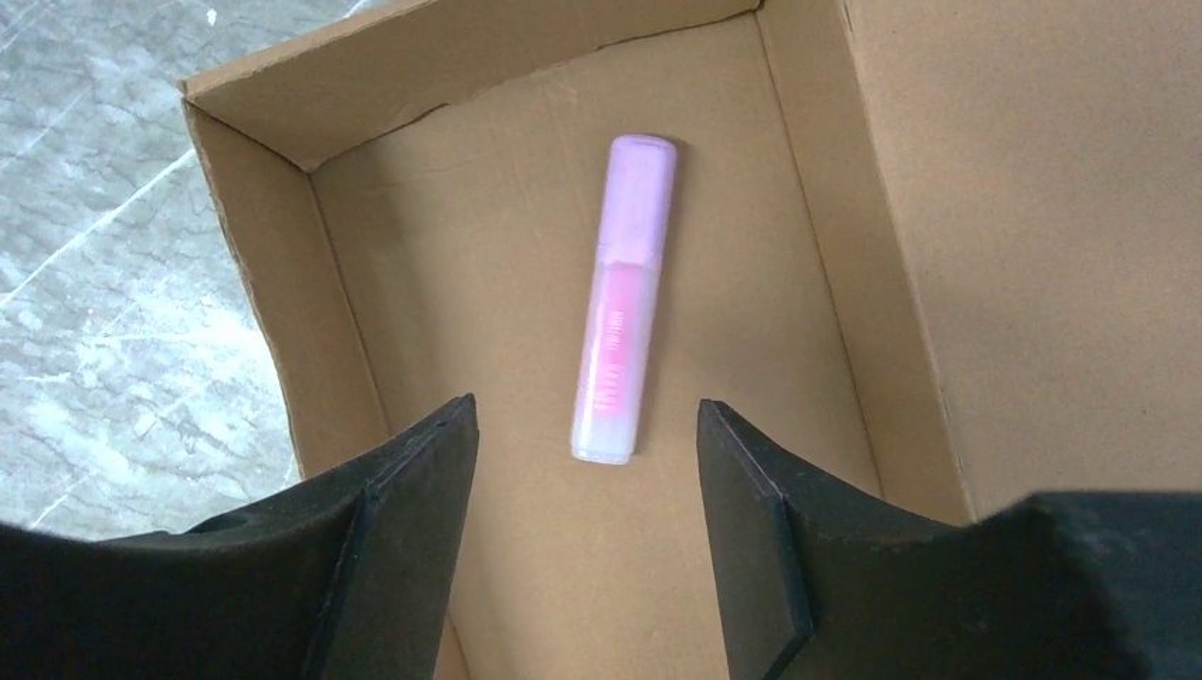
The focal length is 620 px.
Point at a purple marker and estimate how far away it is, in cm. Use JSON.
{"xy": [639, 155], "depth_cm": 21.2}
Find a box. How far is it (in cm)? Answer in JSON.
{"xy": [933, 301], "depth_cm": 17.3}
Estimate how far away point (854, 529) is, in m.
0.070
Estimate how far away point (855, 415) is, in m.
0.235
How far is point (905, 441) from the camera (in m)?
0.205
